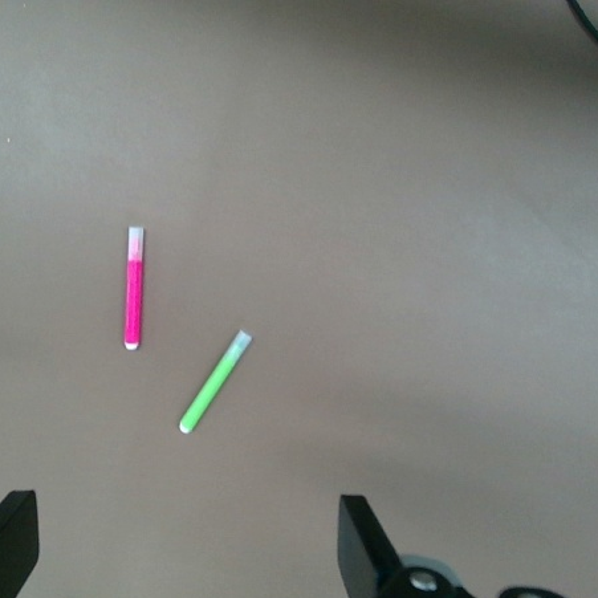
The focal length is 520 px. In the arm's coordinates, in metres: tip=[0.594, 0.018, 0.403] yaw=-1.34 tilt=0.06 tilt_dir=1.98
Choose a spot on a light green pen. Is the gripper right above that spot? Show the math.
Light green pen: at (243, 338)
Spot straight below the gripper: (236, 327)
Error right in the image ≈ 0.008 m
Error up in the image ≈ -0.011 m
Image right, in the arm's axes = (cos(yaw), sin(yaw)) = (cos(-1.34), sin(-1.34)) = (0.229, -0.973)
Image up, in the arm's axes = (-sin(yaw), cos(yaw)) = (0.973, 0.229)
Move = error right × image right + error up × image up = 0.008 × (0.229, -0.973) + (-0.011) × (0.973, 0.229) = (-0.009, -0.010) m
Target = tip + move = (0.594, 0.018) + (-0.009, -0.010) = (0.585, 0.008) m
Distance to move = √((-0.009)² + (-0.010)²) = 0.013 m
Lined up (within 0.02 m)? 0.013 < 0.02, so yes
